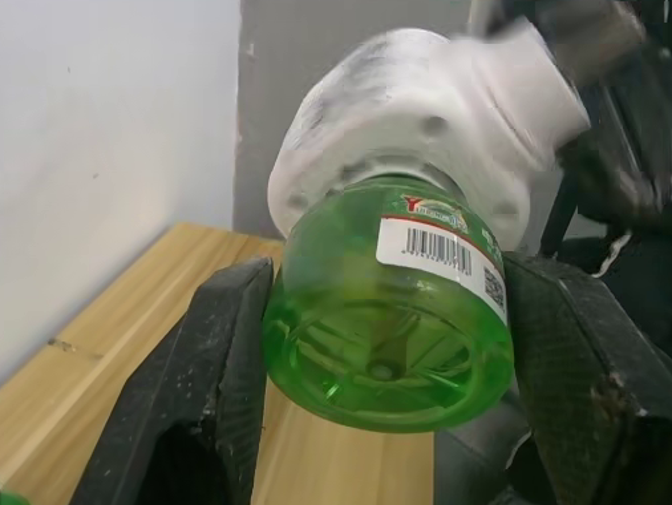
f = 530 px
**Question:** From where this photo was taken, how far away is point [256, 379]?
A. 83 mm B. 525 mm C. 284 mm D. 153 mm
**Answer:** A

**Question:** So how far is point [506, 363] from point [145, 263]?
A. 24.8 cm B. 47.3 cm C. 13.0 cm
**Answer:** B

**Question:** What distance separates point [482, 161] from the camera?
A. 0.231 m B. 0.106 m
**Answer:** B

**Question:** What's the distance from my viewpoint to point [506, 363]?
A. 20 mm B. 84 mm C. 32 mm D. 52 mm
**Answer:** B

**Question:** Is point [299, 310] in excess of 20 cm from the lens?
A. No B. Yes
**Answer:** A

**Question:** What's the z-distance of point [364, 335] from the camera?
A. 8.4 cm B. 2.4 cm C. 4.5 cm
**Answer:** A

